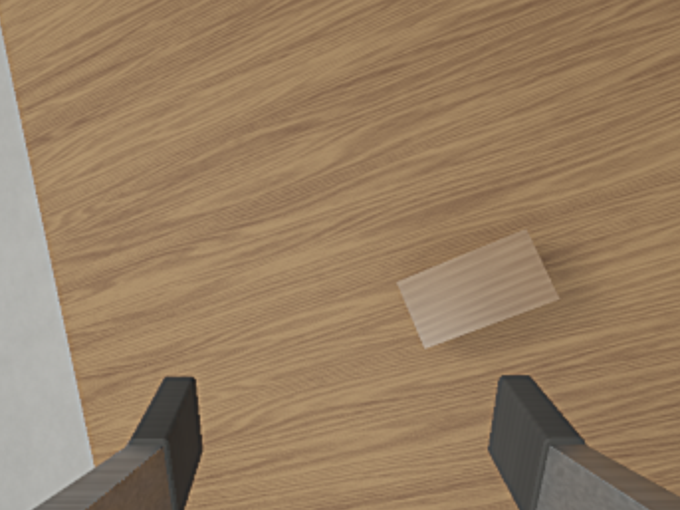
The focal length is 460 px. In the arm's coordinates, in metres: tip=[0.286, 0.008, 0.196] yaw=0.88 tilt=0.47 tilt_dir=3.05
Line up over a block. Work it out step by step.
Block: pixel (476, 288)
Spot straight below the gripper: (397, 351)
Offset right in the picture ≈ 0.045 m
Offset up in the picture ≈ 0.038 m
Picture right, in the arm's axes = (cos(yaw), sin(yaw)) = (cos(0.88), sin(0.88)) = (0.637, 0.771)
Picture up, in the arm's axes = (-sin(yaw), cos(yaw)) = (-0.771, 0.637)
Move = offset right × picture right + offset up × picture up = 0.045 × (0.637, 0.771) + 0.038 × (-0.771, 0.637) = (-0.001, 0.059) m
Goal = tip + move = (0.286, 0.008) + (-0.001, 0.059) = (0.285, 0.067) m
Length of the move = √((-0.001)² + 0.059²) = 0.059 m
Already lined up (within 0.02 m)? 0.059 ≥ 0.02, so no
